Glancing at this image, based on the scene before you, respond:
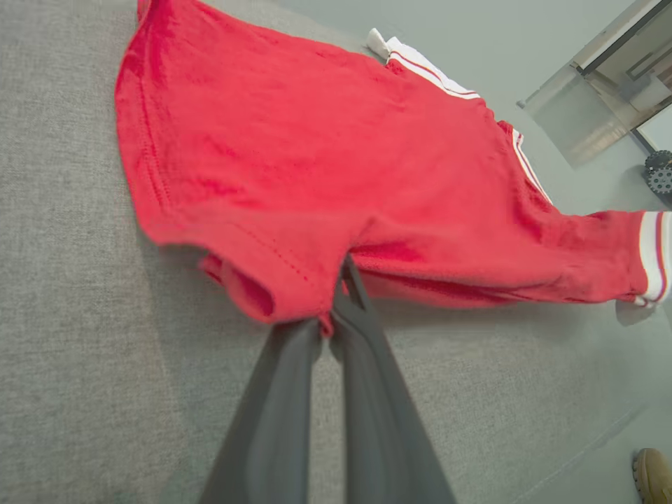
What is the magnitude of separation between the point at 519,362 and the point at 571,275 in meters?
0.076

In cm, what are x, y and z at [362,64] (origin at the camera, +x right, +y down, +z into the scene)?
(2.6, -18.3, 32.7)

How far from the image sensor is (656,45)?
3436 millimetres

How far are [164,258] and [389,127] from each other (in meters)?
0.226

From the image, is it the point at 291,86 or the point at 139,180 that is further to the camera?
the point at 291,86

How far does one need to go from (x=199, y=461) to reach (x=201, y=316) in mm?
57

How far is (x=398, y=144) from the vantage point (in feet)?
0.967

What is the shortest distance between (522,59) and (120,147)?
3.688 ft

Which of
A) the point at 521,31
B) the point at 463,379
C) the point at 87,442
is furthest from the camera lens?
the point at 521,31

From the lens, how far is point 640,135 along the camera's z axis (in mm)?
3435

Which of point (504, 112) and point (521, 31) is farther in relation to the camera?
point (521, 31)

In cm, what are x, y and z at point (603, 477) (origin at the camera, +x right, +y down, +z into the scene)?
(63.0, 53.3, 81.8)

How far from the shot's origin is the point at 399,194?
261 millimetres

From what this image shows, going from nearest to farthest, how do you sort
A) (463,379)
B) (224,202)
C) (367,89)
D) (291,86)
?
(224,202) < (463,379) < (291,86) < (367,89)

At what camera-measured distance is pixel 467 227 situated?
0.926ft

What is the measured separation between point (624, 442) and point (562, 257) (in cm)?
99.1

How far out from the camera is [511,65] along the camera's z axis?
96.1cm

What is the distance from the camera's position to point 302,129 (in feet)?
0.789

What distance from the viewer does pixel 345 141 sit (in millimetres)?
260

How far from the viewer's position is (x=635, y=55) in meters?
3.596

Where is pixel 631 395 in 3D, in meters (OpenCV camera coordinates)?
(0.287, 0.140, 0.340)

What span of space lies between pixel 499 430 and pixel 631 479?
3.336 feet

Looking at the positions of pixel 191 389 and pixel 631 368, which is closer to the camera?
pixel 191 389
